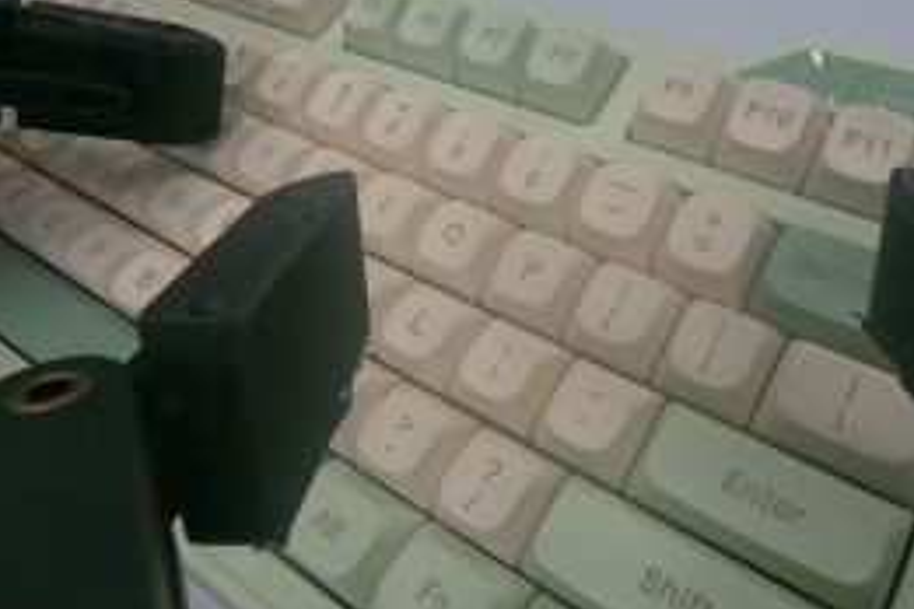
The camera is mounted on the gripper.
Jaw opening for the Enter key? Answer: About 0.7 in.
wondering how long the Enter key is Answer: About 1.5 in.
For this image, determine the depth of the Enter key. Answer: About 4.4 in.
what's the real distance the keyboard at (737, 120) to the Enter key at (772, 477) Answer: About 2.6 in.
How much distance separates the camera from the keyboard? Answer: About 5.8 in.
